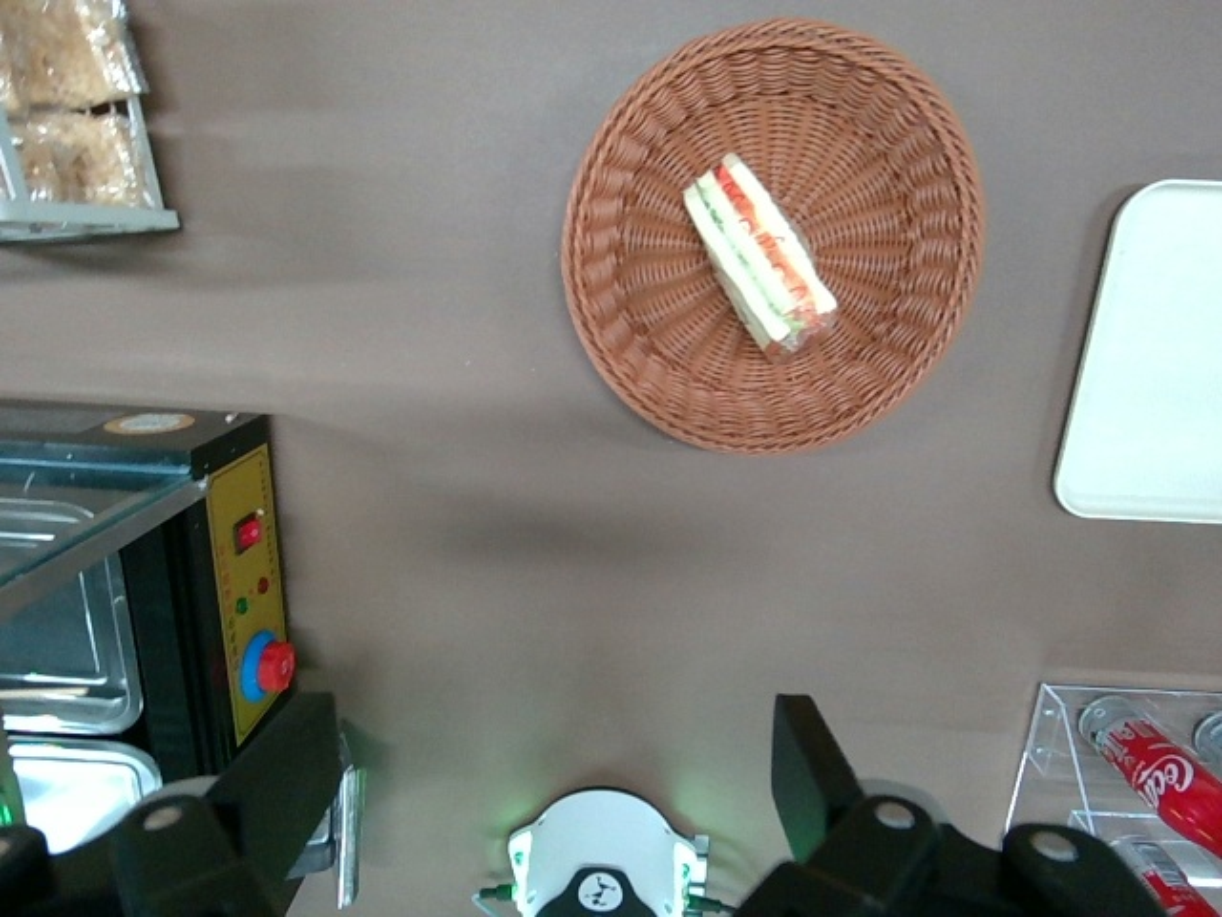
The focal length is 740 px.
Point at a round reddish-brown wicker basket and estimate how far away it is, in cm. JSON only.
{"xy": [631, 289], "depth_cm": 57.2}
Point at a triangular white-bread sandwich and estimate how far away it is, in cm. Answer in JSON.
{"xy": [760, 253], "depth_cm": 48.6}
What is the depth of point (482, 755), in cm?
71.8
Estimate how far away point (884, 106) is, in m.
0.505
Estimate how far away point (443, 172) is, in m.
0.561
